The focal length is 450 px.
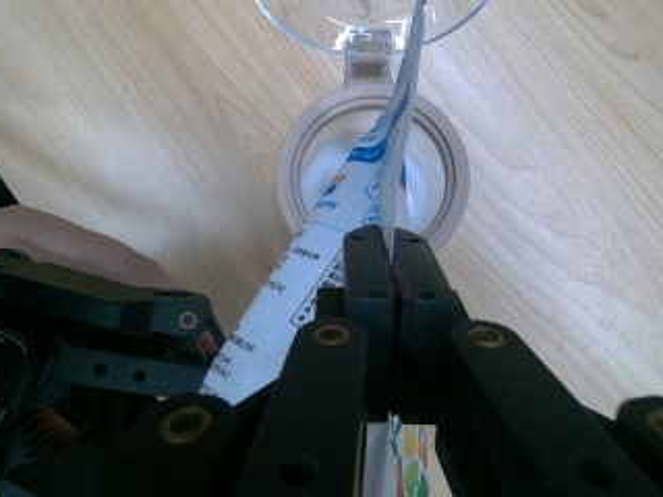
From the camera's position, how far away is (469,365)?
6.6 cm

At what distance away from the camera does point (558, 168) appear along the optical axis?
270mm

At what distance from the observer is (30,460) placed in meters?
0.13

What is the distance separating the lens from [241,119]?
0.28 meters

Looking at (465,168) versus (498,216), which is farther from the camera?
(498,216)

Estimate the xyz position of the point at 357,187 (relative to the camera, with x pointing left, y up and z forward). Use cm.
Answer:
(-0.8, 2.0, 14.6)

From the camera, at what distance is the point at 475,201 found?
271mm

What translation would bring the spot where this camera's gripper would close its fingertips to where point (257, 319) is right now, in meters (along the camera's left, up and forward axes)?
(0.033, -0.015, 0.022)

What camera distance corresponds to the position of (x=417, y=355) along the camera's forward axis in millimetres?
82

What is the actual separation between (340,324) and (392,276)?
2.0cm

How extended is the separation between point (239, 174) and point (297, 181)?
0.10 metres

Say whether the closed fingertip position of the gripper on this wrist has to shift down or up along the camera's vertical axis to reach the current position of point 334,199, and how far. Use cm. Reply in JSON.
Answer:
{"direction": "up", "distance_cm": 2.2}

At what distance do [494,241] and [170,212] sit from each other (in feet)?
0.65

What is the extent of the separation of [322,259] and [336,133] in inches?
3.11

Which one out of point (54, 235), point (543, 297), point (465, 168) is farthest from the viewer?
point (543, 297)

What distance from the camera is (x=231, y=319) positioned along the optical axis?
0.28 m

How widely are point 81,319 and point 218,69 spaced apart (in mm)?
209

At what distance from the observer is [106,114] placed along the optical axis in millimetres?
283

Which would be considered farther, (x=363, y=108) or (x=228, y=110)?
(x=228, y=110)

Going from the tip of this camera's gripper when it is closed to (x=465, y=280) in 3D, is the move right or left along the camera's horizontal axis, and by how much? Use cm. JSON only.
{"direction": "right", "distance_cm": 6.9}

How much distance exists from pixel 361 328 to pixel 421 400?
2.1 centimetres

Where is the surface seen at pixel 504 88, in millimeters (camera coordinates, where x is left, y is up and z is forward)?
(-107, 99, 273)

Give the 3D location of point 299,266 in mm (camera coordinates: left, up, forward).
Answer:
(9, -5, 130)

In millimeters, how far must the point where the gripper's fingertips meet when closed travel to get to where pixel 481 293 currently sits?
177

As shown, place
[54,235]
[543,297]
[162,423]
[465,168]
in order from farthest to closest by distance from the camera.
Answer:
[543,297] > [465,168] > [54,235] > [162,423]

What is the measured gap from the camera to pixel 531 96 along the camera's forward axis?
0.27 metres

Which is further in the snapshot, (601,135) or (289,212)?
(601,135)
